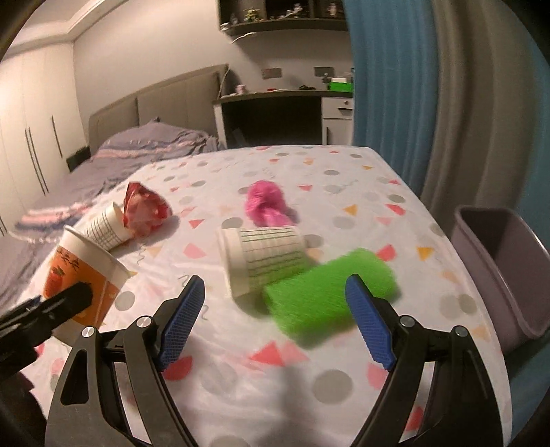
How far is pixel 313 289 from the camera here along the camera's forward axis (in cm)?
17.4

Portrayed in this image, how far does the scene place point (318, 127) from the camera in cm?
134.8

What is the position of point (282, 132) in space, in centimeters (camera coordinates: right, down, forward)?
(6.2, -70.5, 152.4)

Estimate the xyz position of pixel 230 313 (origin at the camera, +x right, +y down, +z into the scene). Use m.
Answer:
(-0.042, 0.086, 0.190)

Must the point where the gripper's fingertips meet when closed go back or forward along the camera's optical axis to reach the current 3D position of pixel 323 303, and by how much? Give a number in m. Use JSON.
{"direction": "forward", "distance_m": 0.034}

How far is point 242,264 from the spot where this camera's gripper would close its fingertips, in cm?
5.5

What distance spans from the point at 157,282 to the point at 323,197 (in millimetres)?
284

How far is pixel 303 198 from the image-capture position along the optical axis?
13.96 inches

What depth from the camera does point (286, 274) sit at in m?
0.191

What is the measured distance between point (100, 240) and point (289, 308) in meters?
0.295

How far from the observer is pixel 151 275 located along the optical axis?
23.3 centimetres

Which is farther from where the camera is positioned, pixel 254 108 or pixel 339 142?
pixel 254 108

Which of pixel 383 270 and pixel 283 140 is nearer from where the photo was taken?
pixel 383 270

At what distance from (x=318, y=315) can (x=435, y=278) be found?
15.8 centimetres

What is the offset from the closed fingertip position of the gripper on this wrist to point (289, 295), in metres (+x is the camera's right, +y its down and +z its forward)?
(0.012, 0.022, 0.040)

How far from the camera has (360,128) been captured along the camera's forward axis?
3.560 feet

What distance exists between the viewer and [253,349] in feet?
0.520

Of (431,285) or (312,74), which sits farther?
(312,74)

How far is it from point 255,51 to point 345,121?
106.8 cm

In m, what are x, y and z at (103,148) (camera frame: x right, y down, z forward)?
(-1.543, -0.688, 1.364)

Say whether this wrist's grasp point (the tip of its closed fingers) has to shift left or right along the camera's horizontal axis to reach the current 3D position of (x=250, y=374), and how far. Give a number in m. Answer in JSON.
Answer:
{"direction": "left", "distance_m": 0.020}

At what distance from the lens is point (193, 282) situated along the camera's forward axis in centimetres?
10.5

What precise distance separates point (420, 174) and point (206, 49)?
197.6 centimetres

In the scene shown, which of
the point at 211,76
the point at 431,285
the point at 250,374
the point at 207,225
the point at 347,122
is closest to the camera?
the point at 250,374

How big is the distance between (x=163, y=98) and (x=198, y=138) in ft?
2.210

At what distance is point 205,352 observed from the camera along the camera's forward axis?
15.6 cm

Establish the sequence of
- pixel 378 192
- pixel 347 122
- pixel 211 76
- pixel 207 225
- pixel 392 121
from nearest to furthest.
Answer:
pixel 207 225, pixel 378 192, pixel 392 121, pixel 347 122, pixel 211 76
